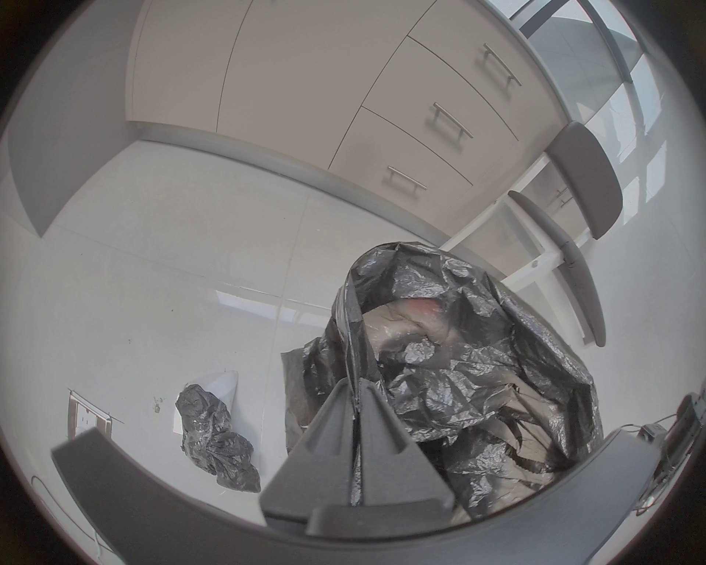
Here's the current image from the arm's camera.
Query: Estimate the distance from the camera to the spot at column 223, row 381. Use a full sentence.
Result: In this image, the depth of the spot at column 223, row 381 is roughly 9.8 inches.
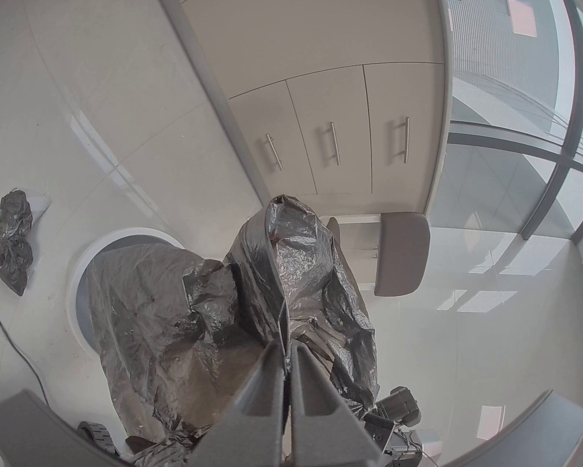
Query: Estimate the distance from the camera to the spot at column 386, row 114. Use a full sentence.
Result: In this image, the depth of the spot at column 386, row 114 is roughly 18.7 inches.
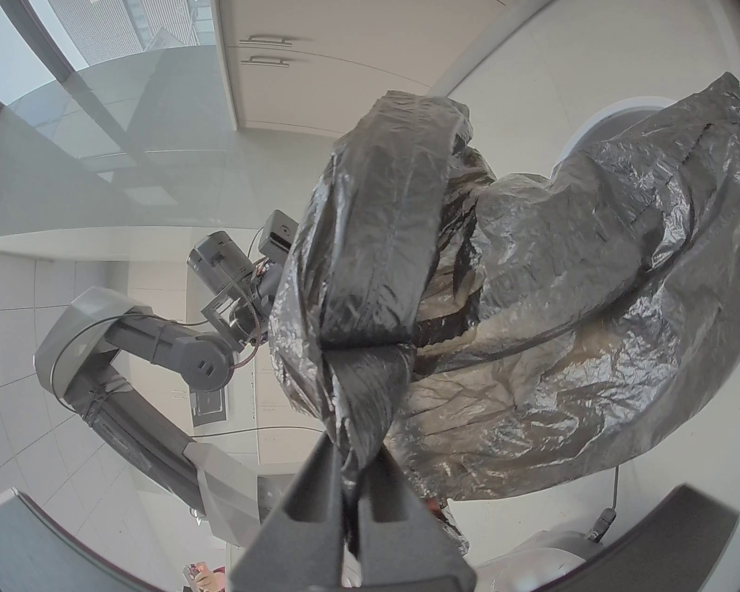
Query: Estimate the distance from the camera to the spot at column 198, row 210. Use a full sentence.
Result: In this image, the depth of the spot at column 198, row 210 is roughly 30.3 inches.
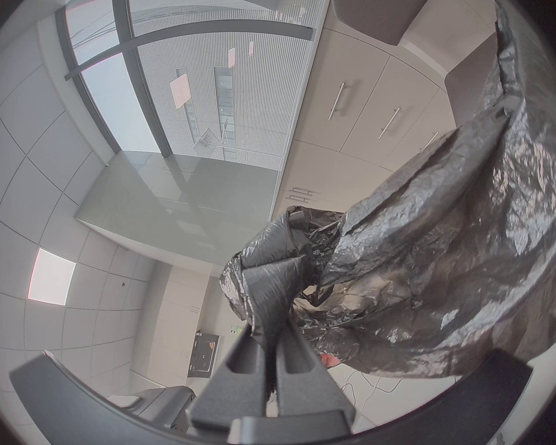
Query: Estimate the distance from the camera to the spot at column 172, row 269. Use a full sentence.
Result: In this image, the depth of the spot at column 172, row 269 is roughly 95.7 inches.
